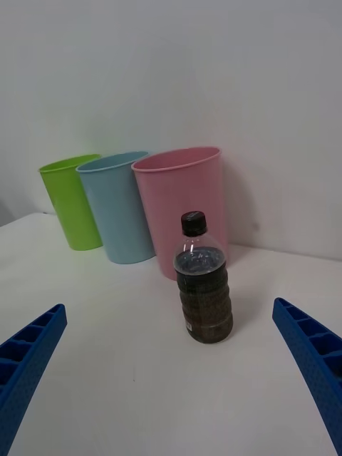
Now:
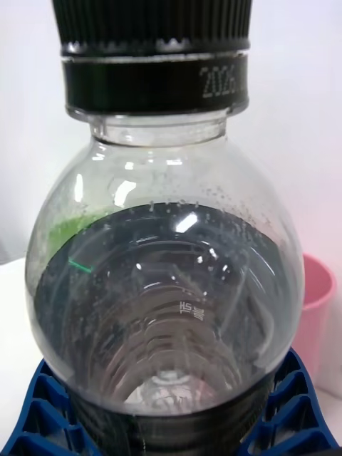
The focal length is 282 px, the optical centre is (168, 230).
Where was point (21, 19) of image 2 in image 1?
out of view
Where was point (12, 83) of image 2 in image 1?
out of view
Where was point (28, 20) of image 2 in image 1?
out of view
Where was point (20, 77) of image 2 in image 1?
out of view
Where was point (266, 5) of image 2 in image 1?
out of view
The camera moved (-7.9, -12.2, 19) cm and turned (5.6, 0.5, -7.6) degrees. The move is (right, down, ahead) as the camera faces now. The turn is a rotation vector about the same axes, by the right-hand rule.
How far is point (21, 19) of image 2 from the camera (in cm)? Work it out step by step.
In image 1: out of view, so can't triangulate
Depth ≈ 60.3 cm
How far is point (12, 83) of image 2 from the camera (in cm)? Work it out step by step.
In image 1: out of view, so can't triangulate
Depth ≈ 70.0 cm
